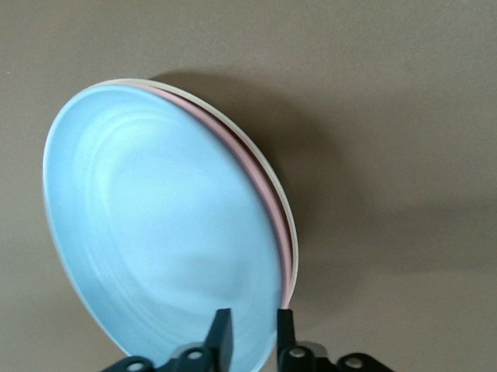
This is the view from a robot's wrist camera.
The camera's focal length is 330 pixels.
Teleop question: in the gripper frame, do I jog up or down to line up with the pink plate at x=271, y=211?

up

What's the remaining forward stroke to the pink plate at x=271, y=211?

1.1 centimetres

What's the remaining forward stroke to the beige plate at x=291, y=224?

2.1 centimetres

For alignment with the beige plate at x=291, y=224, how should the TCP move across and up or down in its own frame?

right: 2.0 centimetres, up: 4.8 centimetres

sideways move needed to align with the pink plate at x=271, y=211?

right: 0.9 centimetres

